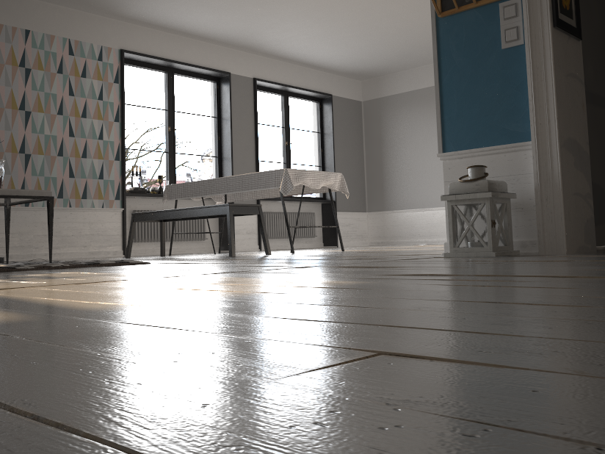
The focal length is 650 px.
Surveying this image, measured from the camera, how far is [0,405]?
0.46 m

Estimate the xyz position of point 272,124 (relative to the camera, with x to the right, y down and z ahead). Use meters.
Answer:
(-2.48, -8.53, 53.68)

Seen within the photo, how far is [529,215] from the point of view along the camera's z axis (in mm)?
3465

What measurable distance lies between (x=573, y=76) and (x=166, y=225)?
6.28 m

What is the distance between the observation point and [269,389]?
1.56 feet

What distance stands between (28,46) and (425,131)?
635cm

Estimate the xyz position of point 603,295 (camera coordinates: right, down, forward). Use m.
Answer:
(0.51, 0.11, 1.11)

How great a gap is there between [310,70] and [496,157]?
756 centimetres

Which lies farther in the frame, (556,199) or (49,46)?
(49,46)

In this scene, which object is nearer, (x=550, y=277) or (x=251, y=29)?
(x=550, y=277)

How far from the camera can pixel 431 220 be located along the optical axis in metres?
10.8

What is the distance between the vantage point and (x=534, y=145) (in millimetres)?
3384

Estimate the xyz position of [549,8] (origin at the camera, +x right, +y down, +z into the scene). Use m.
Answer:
(1.28, -1.13, 3.34)

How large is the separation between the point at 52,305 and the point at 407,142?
10.2 meters

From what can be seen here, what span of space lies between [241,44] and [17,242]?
13.8 ft

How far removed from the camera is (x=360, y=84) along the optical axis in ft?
38.5

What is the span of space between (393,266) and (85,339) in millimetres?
1892

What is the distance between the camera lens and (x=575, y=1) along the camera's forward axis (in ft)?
11.8

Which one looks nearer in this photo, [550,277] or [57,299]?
[57,299]

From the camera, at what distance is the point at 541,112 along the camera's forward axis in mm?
3376

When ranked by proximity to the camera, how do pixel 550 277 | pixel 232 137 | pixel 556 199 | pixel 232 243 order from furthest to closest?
1. pixel 232 137
2. pixel 232 243
3. pixel 556 199
4. pixel 550 277

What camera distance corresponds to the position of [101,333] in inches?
32.0

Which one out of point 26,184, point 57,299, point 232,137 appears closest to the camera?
point 57,299
